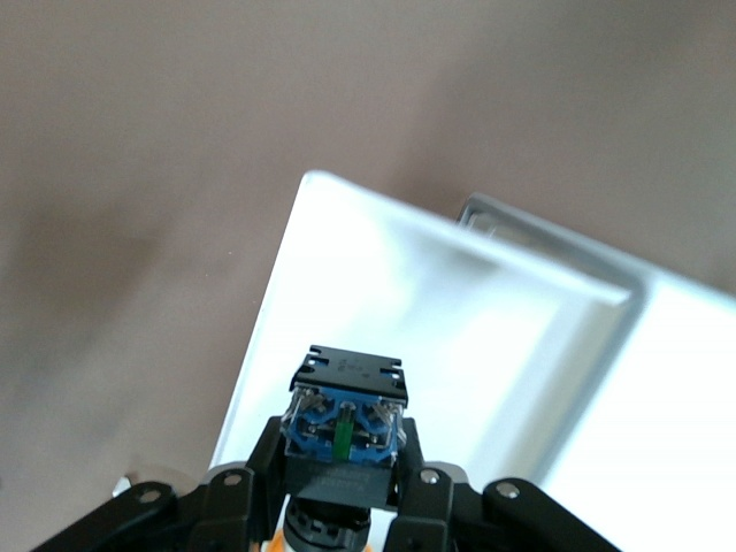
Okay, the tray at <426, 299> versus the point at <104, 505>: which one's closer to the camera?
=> the point at <104, 505>
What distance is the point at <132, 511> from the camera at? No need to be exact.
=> 10 cm
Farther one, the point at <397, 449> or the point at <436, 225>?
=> the point at <436, 225>
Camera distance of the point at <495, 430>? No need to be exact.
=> 31 cm
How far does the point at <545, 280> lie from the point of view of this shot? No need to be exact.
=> 26 cm
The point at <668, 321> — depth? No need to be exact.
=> 30 cm
